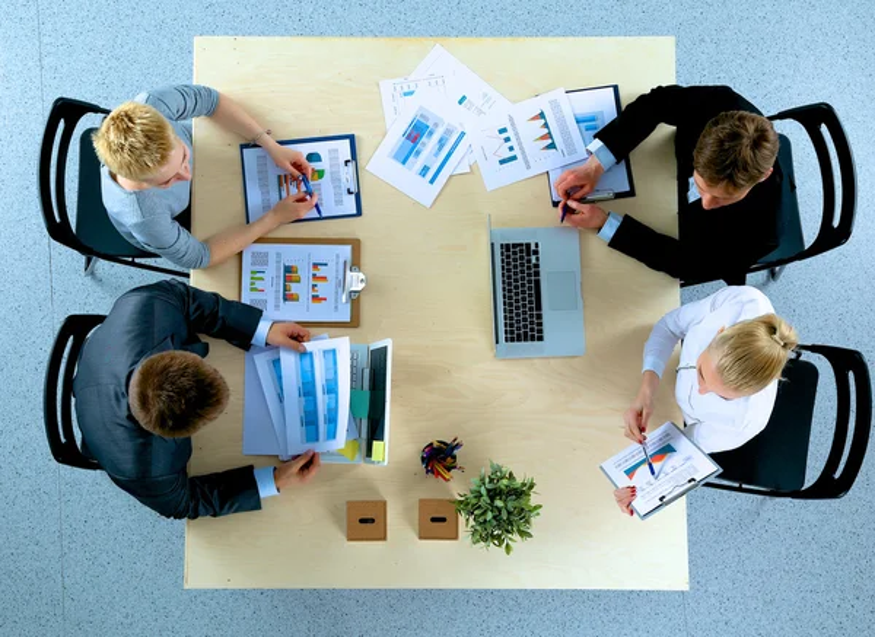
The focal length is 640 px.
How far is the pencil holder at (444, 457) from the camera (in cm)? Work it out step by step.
Edges: (441, 439), (442, 480)
True span ≈ 9.8 cm
Span in pixels = √((442 - 441)² + (480 - 439)²) = 41 px
Depth = focal length × true span / span in pixels = 640 × 9.8 / 41 = 153.0 cm
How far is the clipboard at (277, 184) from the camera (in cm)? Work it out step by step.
Edges: (242, 184), (359, 175)
True span ≈ 30.8 cm
Span in pixels = √((359 - 242)² + (184 - 175)²) = 117 px
Depth = focal length × true span / span in pixels = 640 × 30.8 / 117 = 168.5 cm
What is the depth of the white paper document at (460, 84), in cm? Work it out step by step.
Edges: (423, 59), (493, 116)
True span ≈ 24.2 cm
Span in pixels = √((493 - 423)² + (116 - 59)²) = 90 px
Depth = focal length × true span / span in pixels = 640 × 24.2 / 90 = 172.1 cm
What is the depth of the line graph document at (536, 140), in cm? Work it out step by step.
Edges: (475, 156), (576, 122)
True span ≈ 28.4 cm
Span in pixels = √((576 - 475)² + (156 - 122)²) = 107 px
Depth = focal length × true span / span in pixels = 640 × 28.4 / 107 = 169.9 cm
